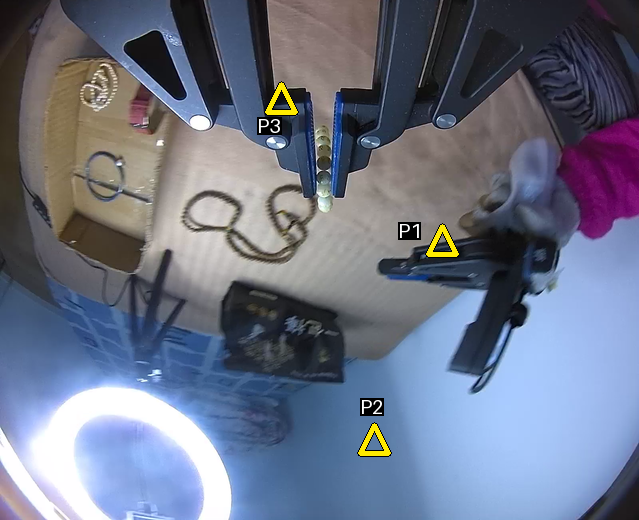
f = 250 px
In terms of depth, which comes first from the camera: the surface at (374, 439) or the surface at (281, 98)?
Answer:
surface at (281, 98)
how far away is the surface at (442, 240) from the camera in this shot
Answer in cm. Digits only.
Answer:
39.0
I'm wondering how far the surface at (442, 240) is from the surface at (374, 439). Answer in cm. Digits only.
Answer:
61.2
